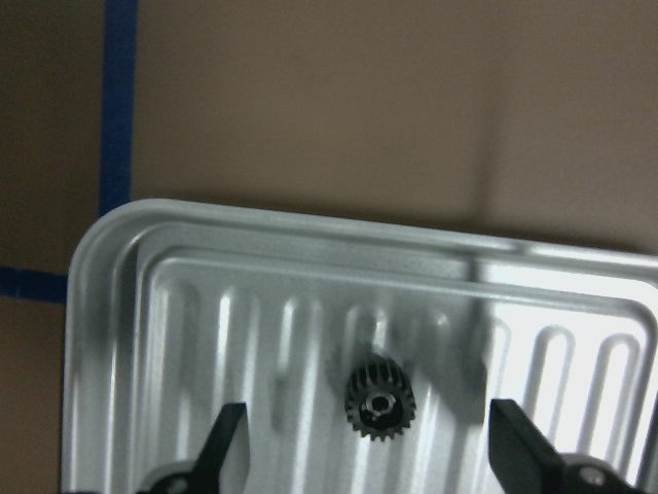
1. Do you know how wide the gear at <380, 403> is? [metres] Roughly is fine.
My estimate is 0.02 metres.
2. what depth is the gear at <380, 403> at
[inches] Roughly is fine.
About 6 inches from the camera.
